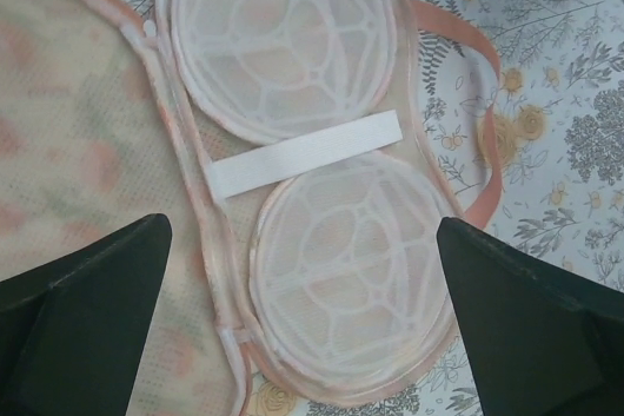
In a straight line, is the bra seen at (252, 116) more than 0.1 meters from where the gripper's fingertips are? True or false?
true

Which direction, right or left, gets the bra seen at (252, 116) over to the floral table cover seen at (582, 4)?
right

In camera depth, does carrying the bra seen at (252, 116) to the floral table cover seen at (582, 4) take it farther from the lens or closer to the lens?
farther

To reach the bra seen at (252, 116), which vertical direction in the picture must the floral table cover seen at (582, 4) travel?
down

